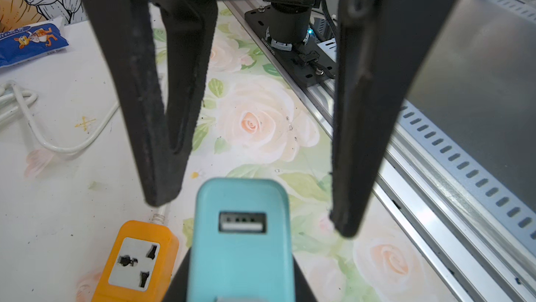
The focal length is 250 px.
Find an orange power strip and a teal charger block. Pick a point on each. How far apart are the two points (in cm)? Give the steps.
Orange power strip: pixel (135, 277), depth: about 20.5 cm
Teal charger block: pixel (241, 265), depth: about 6.4 cm
Difference in the image plane: about 12.3 cm
Depth difference = 20.5 - 6.4 = 14.1 cm
Straight-line distance = sqrt(difference in the image plane^2 + depth difference^2) = sqrt(12.3^2 + 14.1^2) = 18.7 cm
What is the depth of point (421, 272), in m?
0.23
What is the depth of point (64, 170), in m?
0.30
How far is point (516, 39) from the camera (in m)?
0.42
